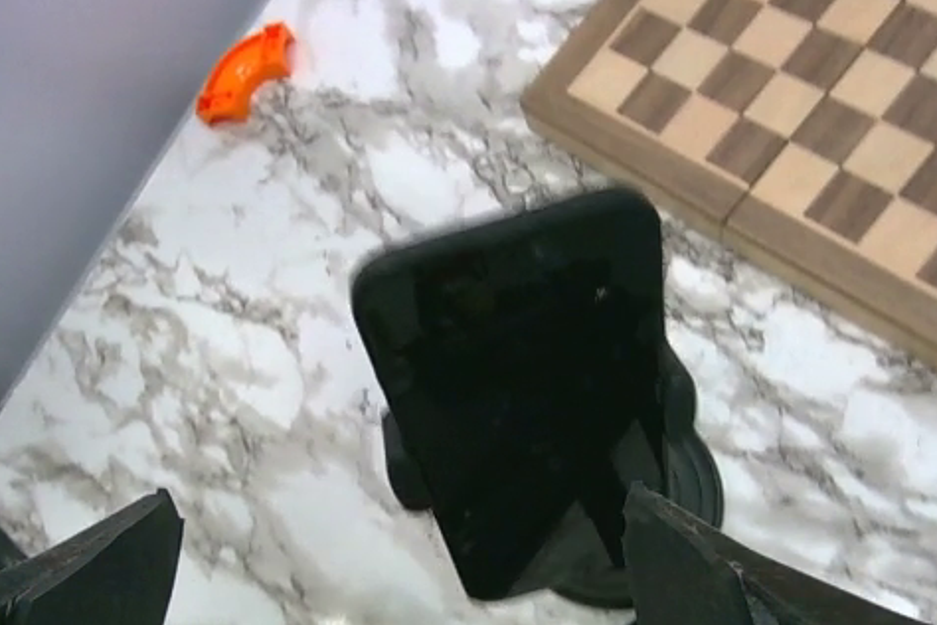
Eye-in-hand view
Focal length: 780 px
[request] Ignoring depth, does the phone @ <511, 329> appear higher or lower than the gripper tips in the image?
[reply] The phone @ <511, 329> is higher in the image.
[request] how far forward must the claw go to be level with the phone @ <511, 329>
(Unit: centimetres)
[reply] Something like 6.0cm.
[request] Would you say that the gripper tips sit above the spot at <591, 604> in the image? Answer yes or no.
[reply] Yes.
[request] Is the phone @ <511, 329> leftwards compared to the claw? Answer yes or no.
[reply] No
